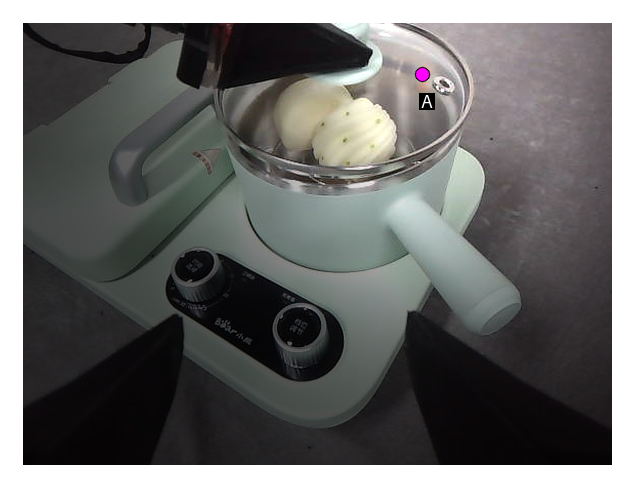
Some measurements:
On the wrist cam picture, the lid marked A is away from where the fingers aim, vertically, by 4.8 centimetres up.
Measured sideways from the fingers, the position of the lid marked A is 8.9 centimetres right.
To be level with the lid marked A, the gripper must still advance 22.9 centimetres.
